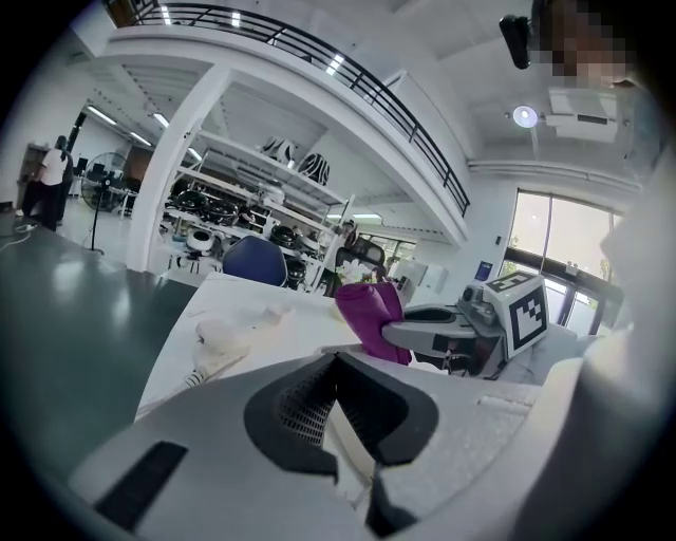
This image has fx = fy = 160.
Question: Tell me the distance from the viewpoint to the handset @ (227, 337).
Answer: About 0.18 m

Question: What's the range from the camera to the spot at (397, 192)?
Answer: About 2.92 m

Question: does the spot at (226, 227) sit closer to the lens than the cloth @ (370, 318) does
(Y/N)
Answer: N

